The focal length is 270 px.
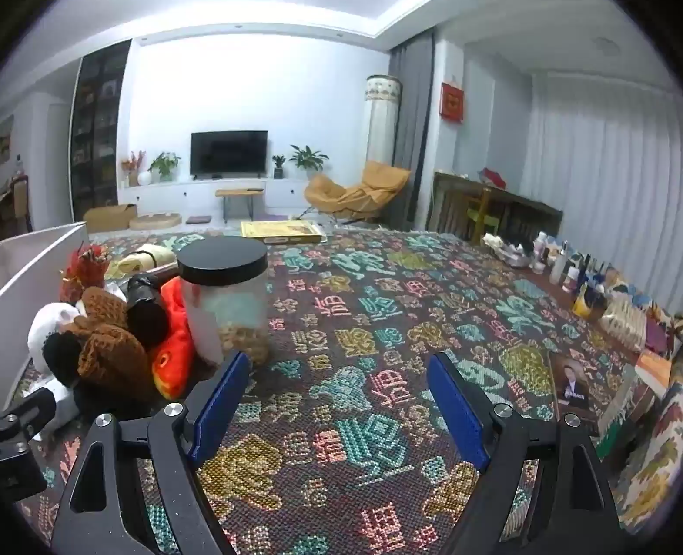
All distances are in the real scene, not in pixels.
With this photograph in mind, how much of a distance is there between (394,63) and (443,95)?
941 mm

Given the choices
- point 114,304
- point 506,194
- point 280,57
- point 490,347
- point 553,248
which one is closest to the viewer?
point 114,304

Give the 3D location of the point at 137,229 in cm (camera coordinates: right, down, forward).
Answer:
(-215.3, -52.7, 221.4)

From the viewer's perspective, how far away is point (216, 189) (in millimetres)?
2637

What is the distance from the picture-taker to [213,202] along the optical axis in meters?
2.67

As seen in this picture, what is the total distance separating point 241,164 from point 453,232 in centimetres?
238.3

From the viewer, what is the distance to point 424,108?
7.585 feet

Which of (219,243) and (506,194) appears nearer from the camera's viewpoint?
(219,243)

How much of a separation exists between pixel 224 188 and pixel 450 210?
7.844ft

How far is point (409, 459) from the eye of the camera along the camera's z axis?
18.5cm

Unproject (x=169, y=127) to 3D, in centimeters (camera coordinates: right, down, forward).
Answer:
(-192.2, -171.7, 223.1)

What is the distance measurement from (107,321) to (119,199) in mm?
3319

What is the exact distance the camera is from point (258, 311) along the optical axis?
241 mm

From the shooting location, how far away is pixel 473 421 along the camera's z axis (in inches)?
2.58

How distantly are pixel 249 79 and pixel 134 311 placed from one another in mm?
3178

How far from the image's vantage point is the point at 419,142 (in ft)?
8.09

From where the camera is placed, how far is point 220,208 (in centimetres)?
271.6

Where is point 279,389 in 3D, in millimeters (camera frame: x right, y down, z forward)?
(-61, 110, 246)

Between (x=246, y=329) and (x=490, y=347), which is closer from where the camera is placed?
(x=246, y=329)

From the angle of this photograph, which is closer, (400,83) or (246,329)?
(246,329)

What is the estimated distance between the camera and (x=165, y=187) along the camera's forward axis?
7.984 feet

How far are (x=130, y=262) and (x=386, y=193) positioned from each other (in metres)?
2.25

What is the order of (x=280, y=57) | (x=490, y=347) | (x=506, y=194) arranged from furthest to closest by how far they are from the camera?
(x=280, y=57), (x=506, y=194), (x=490, y=347)
